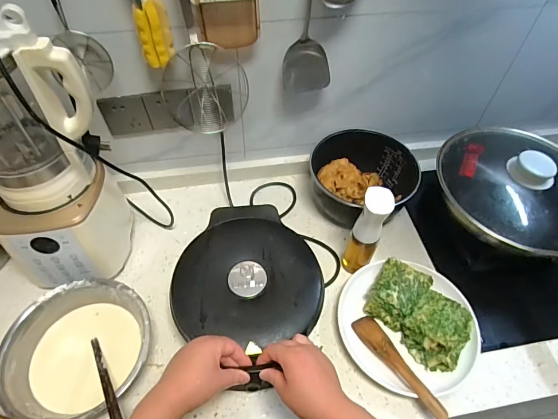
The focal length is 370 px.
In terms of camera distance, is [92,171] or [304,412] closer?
[304,412]

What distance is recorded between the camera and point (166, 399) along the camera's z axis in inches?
17.13

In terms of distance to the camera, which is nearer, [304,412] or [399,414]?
[304,412]

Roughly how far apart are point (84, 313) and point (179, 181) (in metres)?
0.359

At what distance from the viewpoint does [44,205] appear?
2.022ft

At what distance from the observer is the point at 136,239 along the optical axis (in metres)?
0.800

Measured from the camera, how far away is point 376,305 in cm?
69.2

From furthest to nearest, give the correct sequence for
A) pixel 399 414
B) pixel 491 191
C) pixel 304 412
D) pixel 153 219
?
pixel 153 219
pixel 491 191
pixel 399 414
pixel 304 412

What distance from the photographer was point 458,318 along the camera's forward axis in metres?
0.653

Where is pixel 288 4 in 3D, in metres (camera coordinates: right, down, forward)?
(0.015, -0.348, 0.620)

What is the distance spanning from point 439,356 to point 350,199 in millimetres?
367

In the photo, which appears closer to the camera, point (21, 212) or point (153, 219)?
point (21, 212)

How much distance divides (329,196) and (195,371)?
1.451 feet

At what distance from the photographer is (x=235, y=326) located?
0.601m

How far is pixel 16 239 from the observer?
23.84 inches

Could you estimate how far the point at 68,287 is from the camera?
25.89 inches

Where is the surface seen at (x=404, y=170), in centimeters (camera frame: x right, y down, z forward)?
(29.5, -9.2, 86.0)

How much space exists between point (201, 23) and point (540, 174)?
64.7cm

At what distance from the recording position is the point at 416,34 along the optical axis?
70.2 cm

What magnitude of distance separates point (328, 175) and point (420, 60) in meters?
0.303

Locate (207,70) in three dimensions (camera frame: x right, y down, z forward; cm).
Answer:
(-13.4, -26.0, 68.2)

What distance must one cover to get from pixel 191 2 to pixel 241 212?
37.0 cm

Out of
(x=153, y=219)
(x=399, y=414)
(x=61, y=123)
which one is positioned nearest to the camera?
(x=61, y=123)
